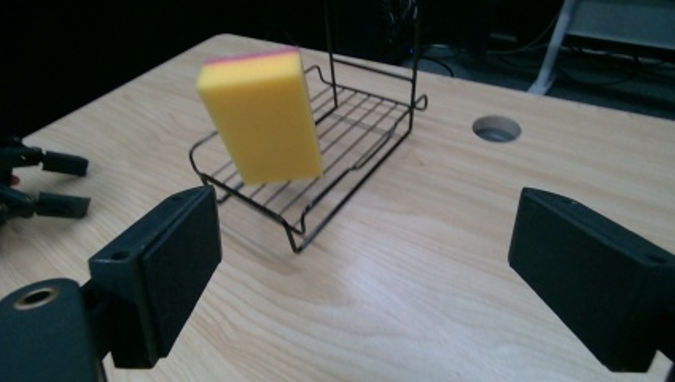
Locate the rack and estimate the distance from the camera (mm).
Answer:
(351, 152), 376 mm

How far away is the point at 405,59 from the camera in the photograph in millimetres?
1762

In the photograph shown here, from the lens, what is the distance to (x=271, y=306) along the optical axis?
0.859ft

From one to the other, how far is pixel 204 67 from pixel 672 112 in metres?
1.787

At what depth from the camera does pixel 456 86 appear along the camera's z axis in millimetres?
442

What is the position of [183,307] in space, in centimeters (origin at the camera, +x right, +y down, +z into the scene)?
(-3.4, 2.6, 7.6)

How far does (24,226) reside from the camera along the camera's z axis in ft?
1.169

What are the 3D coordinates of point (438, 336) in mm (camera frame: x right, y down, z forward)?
(68, 98, 231)

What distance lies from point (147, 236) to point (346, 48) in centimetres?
174.6

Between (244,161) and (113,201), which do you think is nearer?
(244,161)

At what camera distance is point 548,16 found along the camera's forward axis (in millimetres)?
1635

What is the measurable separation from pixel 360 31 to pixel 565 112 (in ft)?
4.477

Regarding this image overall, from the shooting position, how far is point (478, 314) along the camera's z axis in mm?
238

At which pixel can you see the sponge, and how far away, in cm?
[263,116], 24.3 cm

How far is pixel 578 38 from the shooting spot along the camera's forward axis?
1.641 metres

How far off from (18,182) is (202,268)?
43.1 centimetres

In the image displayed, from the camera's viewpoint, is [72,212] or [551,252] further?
[72,212]

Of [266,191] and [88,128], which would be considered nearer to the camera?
[266,191]

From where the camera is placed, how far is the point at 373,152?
0.349 m
